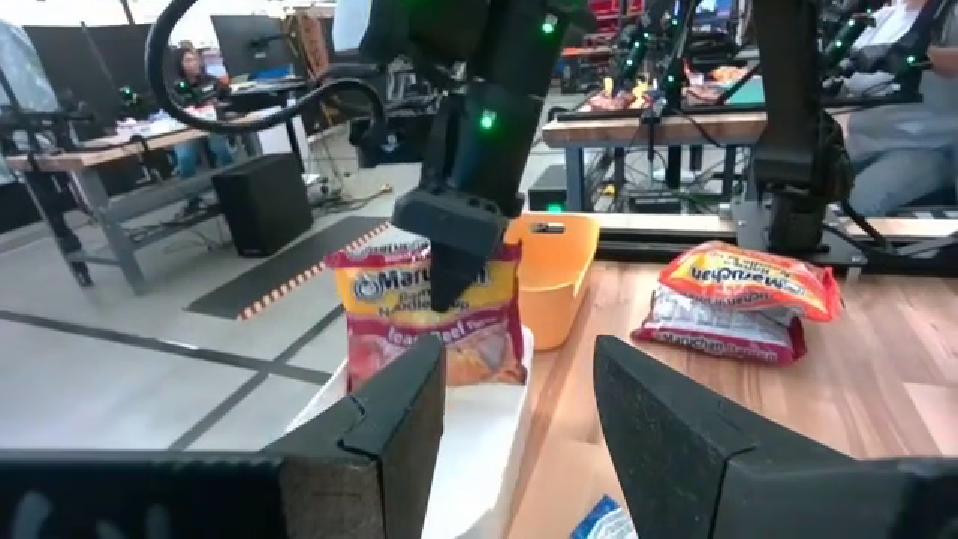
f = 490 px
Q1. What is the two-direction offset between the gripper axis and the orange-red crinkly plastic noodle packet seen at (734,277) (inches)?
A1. 8.4 in right / 3.7 in down

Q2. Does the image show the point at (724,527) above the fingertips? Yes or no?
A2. no

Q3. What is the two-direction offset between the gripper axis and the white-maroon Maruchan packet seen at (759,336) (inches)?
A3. 9.3 in right / 5.6 in down

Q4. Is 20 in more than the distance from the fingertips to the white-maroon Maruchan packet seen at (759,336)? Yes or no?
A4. yes

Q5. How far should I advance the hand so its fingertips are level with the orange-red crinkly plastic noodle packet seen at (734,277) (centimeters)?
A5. 30.6 cm

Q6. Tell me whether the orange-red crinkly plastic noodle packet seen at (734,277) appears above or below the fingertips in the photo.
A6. above

